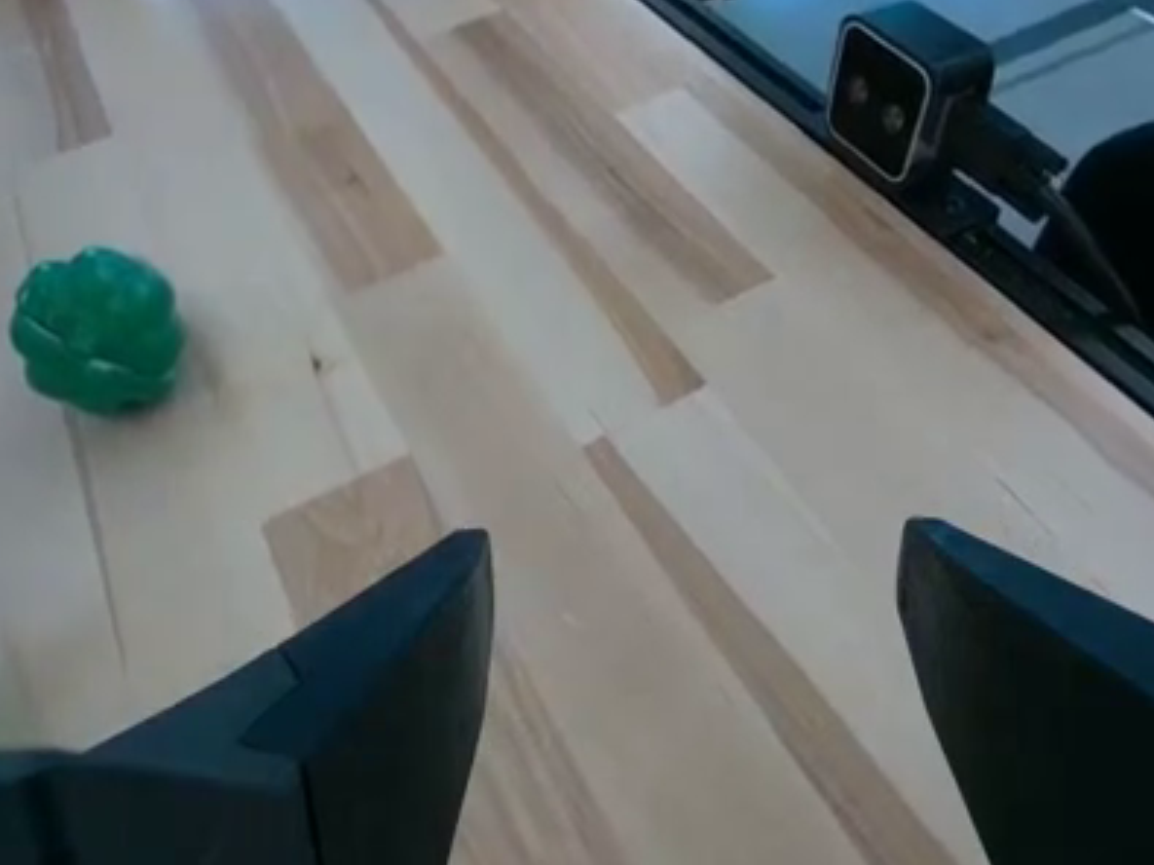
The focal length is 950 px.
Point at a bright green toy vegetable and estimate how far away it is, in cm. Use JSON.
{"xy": [100, 334], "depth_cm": 27.8}
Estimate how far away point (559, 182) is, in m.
0.359
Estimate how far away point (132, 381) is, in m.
0.286
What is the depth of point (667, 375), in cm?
29.5
